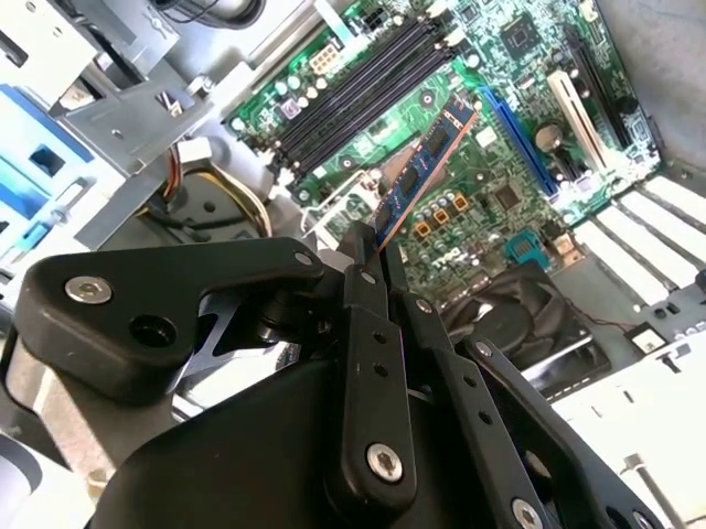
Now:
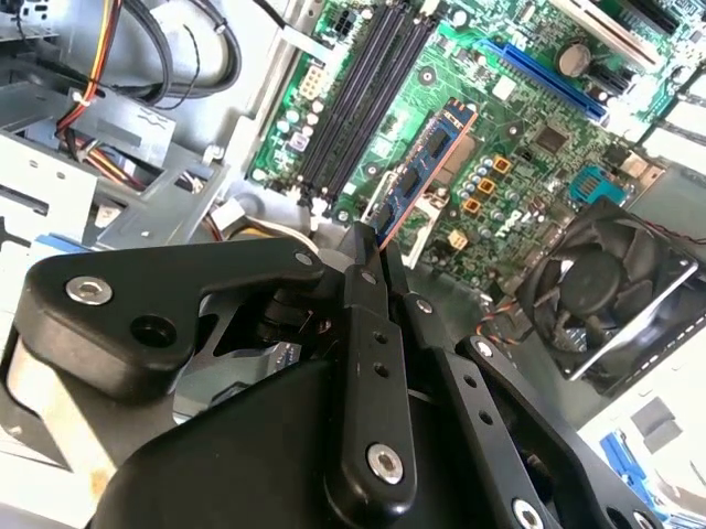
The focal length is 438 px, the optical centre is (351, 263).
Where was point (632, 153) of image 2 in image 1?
[565, 233]
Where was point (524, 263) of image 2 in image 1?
[447, 297]
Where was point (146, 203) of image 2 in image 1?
[122, 102]
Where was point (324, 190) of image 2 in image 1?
[297, 164]
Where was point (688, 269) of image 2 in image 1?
[584, 338]
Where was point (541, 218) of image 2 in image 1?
[475, 262]
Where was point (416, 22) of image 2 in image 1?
[436, 47]
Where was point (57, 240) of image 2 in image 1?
[24, 99]
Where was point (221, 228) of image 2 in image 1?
[181, 161]
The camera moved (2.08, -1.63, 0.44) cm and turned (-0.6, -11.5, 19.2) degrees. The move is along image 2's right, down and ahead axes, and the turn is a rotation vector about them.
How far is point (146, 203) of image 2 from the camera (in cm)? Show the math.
Same point in image 1: (122, 102)
Lens distortion: small
Corrected for the turn = (122, 102) rotated by (0.6, 11.5, -19.2) degrees = (187, 175)
Disparity in x = 187 − 146 = 41 px
Pixels from centre = 187 − 351 = -164 px
Depth = (focal length × move right − pixels from centre × move ahead) ÷ disparity = (438 × 2.08 − (-164) × 0.44) ÷ 41 = (911.04 − (-72.16)) ÷ 41 = 983.2 ÷ 41 = 24.0 cm
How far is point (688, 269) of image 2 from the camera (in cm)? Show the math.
Same point in image 1: (584, 338)
Lens distortion: small
Corrected for the turn = (584, 338) rotated by (0.6, 11.5, -19.2) degrees = (724, 235)
Disparity in x = 724 − 688 = 36 px
Pixels from centre = 724 − 351 = 373 px
Depth = (focal length × move right − pixels from centre × move ahead) ÷ disparity = (438 × 2.08 − 373 × 0.44) ÷ 36 = (911.04 − 164.12) ÷ 36 = 746.92 ÷ 36 = 20.7 cm
